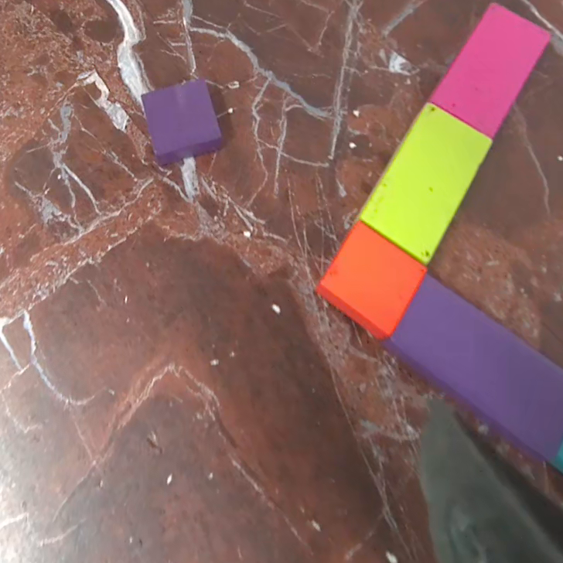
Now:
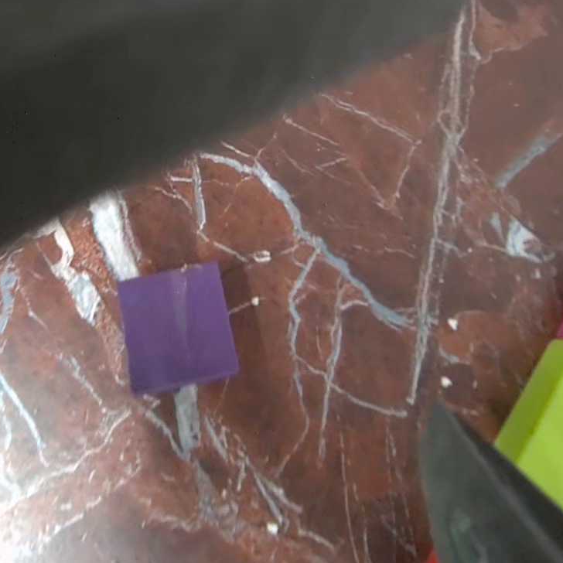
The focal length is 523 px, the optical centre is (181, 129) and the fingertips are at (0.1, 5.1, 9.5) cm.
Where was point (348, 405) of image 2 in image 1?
[292, 163]
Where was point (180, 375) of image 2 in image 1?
[184, 141]
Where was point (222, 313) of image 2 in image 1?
[208, 105]
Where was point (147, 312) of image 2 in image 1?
[160, 108]
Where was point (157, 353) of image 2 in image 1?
[169, 130]
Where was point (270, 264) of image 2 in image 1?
[239, 88]
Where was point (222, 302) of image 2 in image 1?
[208, 99]
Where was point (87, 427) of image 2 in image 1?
[125, 190]
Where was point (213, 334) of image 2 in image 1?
[204, 117]
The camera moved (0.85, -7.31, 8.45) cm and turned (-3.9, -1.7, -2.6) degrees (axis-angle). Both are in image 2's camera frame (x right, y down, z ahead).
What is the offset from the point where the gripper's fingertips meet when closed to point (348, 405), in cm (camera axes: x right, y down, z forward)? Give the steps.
Match in image 1: (292, 163)
Lens distortion: small
With the camera's turn undone = (292, 163) rotated by (3.9, 1.7, 2.6) degrees = (307, 133)
Parallax in y = 133 - 405 = -272 px
Pixels from centre = 133 - 129 = 4 px
Depth = (focal length * move down - pixels from centre * move ahead) / parallax = (523 * (-7.31) - 4 * 8.45) / (-272) = (-3823.13 - 33.8) / (-272) = -3856.93 / (-272) = 14.2 cm
Right of the camera ~ 4.5 cm
Down from the camera ~ 7.0 cm
Offset = (right, down, depth) - fingertips = (4.5, 7.0, 14.2) - (0.1, 5.1, 9.5) = (4.4, 1.9, 4.7) cm
Would closing now pinch that exact spot? no
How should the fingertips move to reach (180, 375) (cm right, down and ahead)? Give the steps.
Match in image 1: (184, 141)
Lens distortion: small
With the camera's turn undone = (184, 141) rotated by (3.9, 1.7, 2.6) degrees = (200, 106)
Parallax in y = 106 - 375 = -269 px
Pixels from centre = 106 - 129 = -23 px
Depth = (focal length * move down - pixels from centre * move ahead) / parallax = (523 * (-7.31) - (-23) * 8.45) / (-269) = (-3823.13 - (-194.35)) / (-269) = -3628.78 / (-269) = 13.5 cm
Right of the camera ~ 0.0 cm
Down from the camera ~ 5.9 cm
Offset = (right, down, depth) - fingertips = (0.0, 5.9, 13.5) - (0.1, 5.1, 9.5) = (-0.1, 0.8, 4.0) cm
Would closing now pinch that exact spot? no
